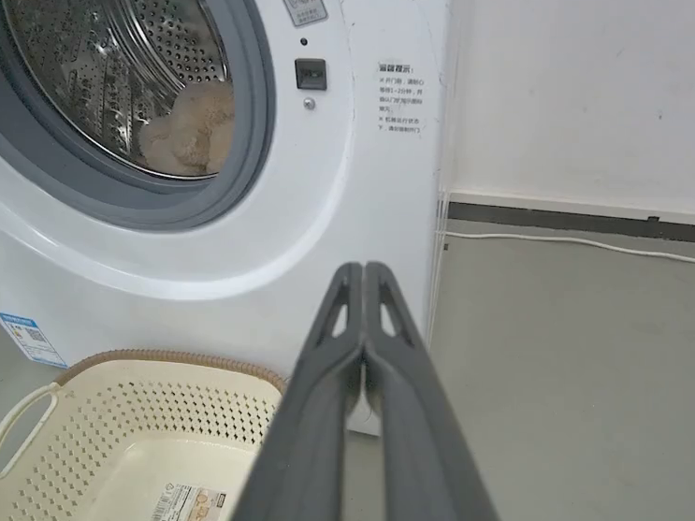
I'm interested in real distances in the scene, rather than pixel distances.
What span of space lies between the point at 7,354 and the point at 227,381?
1.580 feet

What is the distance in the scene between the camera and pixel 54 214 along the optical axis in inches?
19.93

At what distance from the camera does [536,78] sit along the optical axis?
76.3 cm

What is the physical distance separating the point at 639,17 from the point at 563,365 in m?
0.540

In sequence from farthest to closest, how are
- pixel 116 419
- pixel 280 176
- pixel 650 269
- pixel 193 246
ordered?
1. pixel 650 269
2. pixel 116 419
3. pixel 193 246
4. pixel 280 176

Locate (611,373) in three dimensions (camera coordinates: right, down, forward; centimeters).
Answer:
(39.0, 16.8, 67.6)

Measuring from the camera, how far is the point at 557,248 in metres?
0.892

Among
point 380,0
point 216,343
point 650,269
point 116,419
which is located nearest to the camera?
point 380,0

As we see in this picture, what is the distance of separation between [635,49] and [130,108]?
0.772 meters

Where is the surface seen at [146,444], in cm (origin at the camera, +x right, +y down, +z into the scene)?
(-27.3, 24.9, 62.4)

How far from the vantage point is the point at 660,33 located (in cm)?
67.5

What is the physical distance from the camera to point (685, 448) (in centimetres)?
58.5

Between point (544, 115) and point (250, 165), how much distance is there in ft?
2.031

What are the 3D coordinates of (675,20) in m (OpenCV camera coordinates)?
(0.492, -0.361, 0.660)

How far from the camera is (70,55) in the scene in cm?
52.5

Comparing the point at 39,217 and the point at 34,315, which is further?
the point at 34,315

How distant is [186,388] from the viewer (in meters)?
0.579

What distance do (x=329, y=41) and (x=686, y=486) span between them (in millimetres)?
649

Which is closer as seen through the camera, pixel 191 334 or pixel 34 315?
pixel 191 334

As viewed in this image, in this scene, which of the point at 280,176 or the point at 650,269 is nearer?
the point at 280,176

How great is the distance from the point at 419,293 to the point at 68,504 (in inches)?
19.42

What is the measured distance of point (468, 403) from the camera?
65.4 cm

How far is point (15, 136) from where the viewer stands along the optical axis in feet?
1.510
